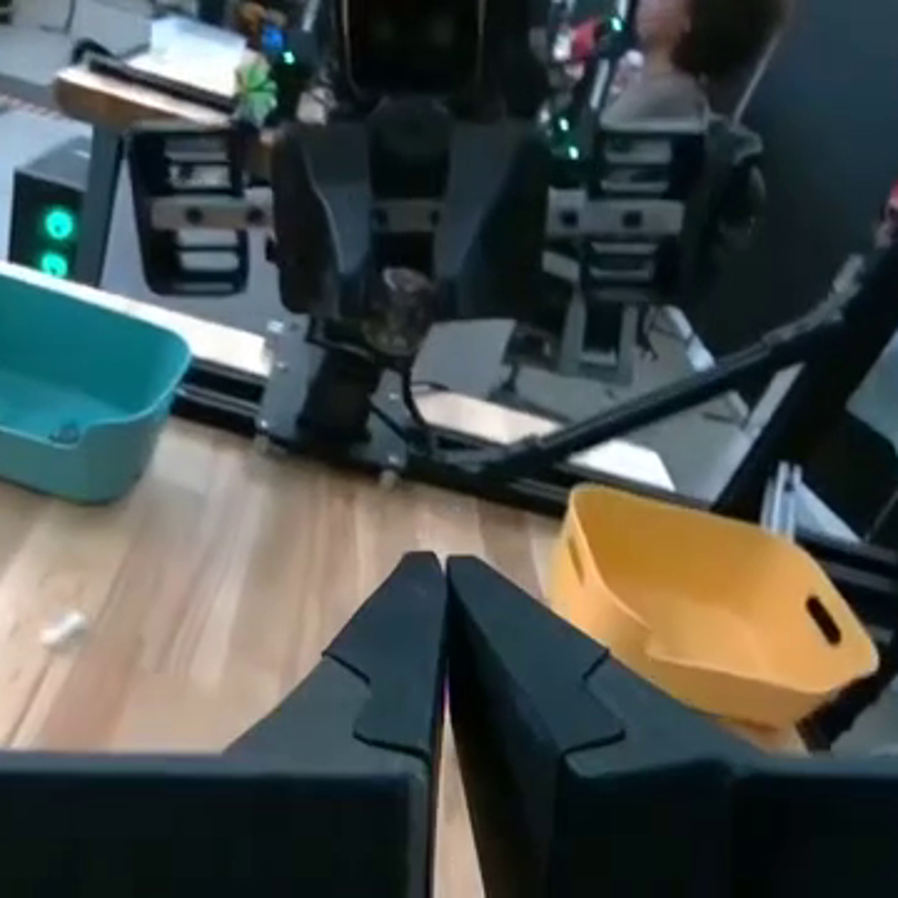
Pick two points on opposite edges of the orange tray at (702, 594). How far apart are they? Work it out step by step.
Real size ≈ 20.5 cm
Edge pixels: (555, 560), (874, 666)
Size in the image = sqrt((874 - 555)^2 + (666 - 560)^2) = 336 px
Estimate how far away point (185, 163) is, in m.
0.27
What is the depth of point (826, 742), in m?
0.57
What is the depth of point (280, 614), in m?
0.51
